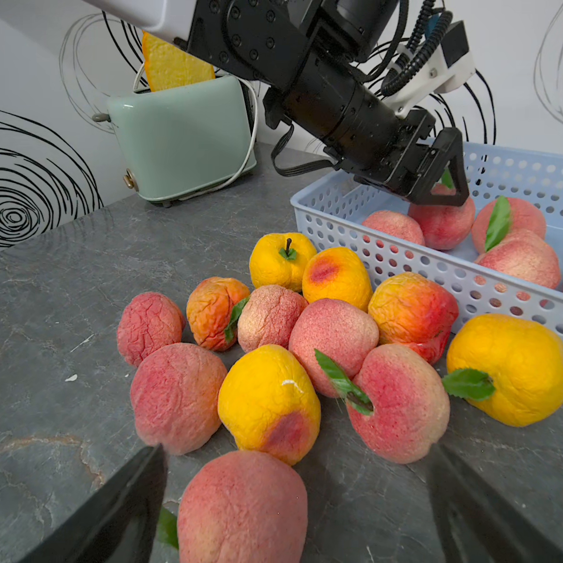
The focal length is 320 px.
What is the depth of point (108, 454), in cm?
24.7
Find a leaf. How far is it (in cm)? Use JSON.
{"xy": [353, 395], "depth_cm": 20.5}
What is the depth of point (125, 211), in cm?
58.4
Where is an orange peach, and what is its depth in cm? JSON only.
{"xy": [413, 309], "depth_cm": 23.9}
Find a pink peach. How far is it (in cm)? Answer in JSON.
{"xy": [335, 329], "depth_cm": 22.4}
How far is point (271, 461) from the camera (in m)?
0.177
